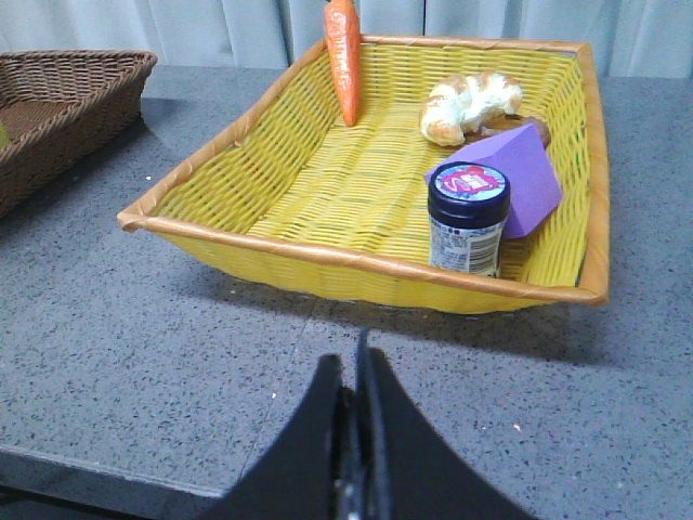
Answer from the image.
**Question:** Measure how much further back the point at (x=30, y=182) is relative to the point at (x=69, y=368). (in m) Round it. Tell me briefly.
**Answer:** 0.16m.

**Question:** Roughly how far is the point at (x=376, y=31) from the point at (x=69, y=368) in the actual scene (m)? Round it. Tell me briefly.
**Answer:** Straight line: 0.58m.

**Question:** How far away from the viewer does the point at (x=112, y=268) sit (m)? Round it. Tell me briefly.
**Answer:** Roughly 0.41m.

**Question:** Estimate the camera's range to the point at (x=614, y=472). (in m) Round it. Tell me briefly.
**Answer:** 0.26m or so.

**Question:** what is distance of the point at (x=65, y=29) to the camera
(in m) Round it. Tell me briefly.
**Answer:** Approximately 0.84m.

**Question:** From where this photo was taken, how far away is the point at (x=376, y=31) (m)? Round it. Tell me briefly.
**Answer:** Around 0.73m.

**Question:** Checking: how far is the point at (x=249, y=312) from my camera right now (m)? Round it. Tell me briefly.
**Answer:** About 0.36m from the camera.

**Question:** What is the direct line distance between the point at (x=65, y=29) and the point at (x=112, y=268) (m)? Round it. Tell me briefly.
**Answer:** 0.62m or so.

